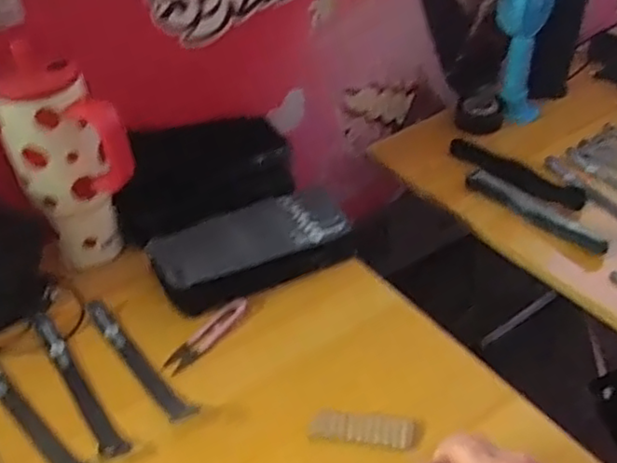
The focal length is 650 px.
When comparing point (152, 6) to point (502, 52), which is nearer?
point (152, 6)

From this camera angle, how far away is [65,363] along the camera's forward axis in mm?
625

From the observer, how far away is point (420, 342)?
0.638m

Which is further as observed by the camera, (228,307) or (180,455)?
(228,307)

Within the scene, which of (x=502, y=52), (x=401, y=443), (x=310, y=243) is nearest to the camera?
(x=401, y=443)

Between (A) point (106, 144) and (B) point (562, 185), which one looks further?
(B) point (562, 185)

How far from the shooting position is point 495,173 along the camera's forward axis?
0.890m

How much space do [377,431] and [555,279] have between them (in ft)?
1.094

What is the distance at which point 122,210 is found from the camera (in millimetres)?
727

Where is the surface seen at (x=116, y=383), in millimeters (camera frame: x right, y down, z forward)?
(-179, 142, 603)

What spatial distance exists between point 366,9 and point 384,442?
0.570 m

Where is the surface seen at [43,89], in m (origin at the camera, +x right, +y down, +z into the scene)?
(-0.249, -0.132, 0.630)

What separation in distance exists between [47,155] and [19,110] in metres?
0.046

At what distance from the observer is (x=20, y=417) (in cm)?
58.1

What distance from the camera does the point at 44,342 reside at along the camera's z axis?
0.642m

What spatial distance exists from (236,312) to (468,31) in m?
0.581

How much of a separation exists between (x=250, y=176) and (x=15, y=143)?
10.37 inches

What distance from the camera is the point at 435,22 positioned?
97.1 centimetres

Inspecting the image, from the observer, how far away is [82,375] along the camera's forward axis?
61.3 centimetres

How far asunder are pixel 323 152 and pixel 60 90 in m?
0.406

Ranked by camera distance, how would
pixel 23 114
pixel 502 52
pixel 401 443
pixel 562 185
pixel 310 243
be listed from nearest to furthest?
1. pixel 401 443
2. pixel 23 114
3. pixel 310 243
4. pixel 562 185
5. pixel 502 52

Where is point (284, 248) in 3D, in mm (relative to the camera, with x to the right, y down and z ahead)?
(-24, 18, 673)

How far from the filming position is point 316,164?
93.8cm
